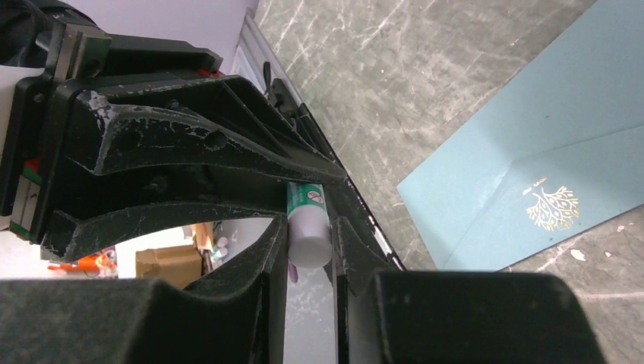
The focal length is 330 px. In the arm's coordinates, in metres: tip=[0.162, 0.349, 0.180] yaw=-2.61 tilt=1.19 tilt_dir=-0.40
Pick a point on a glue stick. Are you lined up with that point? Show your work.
Glue stick: pixel (309, 229)
Where the gripper would land if it went straight down: (507, 203)
Error right in the image ~ 0.010 m, ignoring height (the point only appears left of the landing spot because of the viewpoint)
Error up in the image ~ -0.001 m
Image right, in the arm's axes = (cos(yaw), sin(yaw)) = (cos(-2.61), sin(-2.61)) = (-0.862, -0.507)
Image up, in the arm's axes = (-sin(yaw), cos(yaw)) = (0.507, -0.862)
Move = error right * image right + error up * image up = 0.010 * (-0.862, -0.507) + (-0.001) * (0.507, -0.862) = (-0.009, -0.004) m
Goal = tip + move = (0.162, 0.349) + (-0.009, -0.004) = (0.153, 0.345) m
Length of the move = sqrt((-0.009)**2 + (-0.004)**2) = 0.010 m
Lined up (within 0.02 m)? 0.010 < 0.02, so yes
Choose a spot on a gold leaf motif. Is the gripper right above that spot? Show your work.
Gold leaf motif: pixel (553, 214)
Where the gripper would land if it went straight down: (507, 203)
Error right in the image ~ 0.029 m
Error up in the image ~ -0.006 m
Image right, in the arm's axes = (cos(yaw), sin(yaw)) = (cos(-2.61), sin(-2.61)) = (-0.862, -0.507)
Image up, in the arm's axes = (-sin(yaw), cos(yaw)) = (0.507, -0.862)
Move = error right * image right + error up * image up = 0.029 * (-0.862, -0.507) + (-0.006) * (0.507, -0.862) = (-0.028, -0.010) m
Goal = tip + move = (0.162, 0.349) + (-0.028, -0.010) = (0.134, 0.339) m
Length of the move = sqrt((-0.028)**2 + (-0.010)**2) = 0.030 m
Lined up (within 0.02 m)? 0.030 >= 0.02, so no
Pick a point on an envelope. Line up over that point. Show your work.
Envelope: pixel (533, 174)
Where the gripper would land if it went straight down: (507, 203)
Error right in the image ~ 0.017 m
Error up in the image ~ 0.021 m
Image right, in the arm's axes = (cos(yaw), sin(yaw)) = (cos(-2.61), sin(-2.61)) = (-0.862, -0.507)
Image up, in the arm's axes = (-sin(yaw), cos(yaw)) = (0.507, -0.862)
Move = error right * image right + error up * image up = 0.017 * (-0.862, -0.507) + 0.021 * (0.507, -0.862) = (-0.004, -0.027) m
Goal = tip + move = (0.162, 0.349) + (-0.004, -0.027) = (0.158, 0.322) m
Length of the move = sqrt((-0.004)**2 + (-0.027)**2) = 0.027 m
Lined up to begin with (within 0.02 m)? 0.027 >= 0.02, so no
